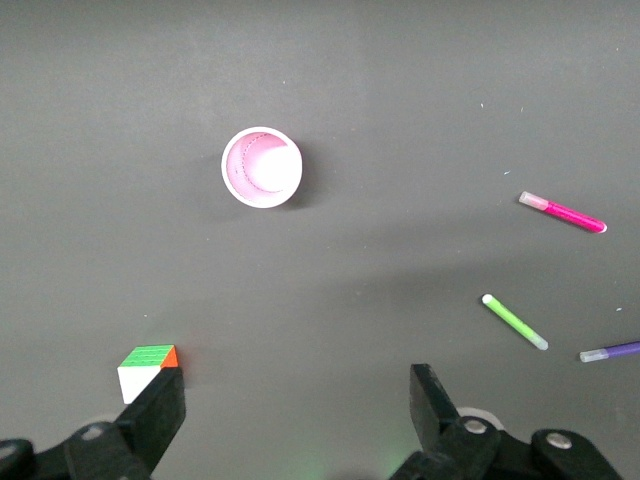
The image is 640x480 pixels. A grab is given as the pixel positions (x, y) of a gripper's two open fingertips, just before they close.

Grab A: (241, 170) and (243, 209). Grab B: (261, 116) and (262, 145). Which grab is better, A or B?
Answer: B

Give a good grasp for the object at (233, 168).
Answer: [[241, 127], [308, 167]]

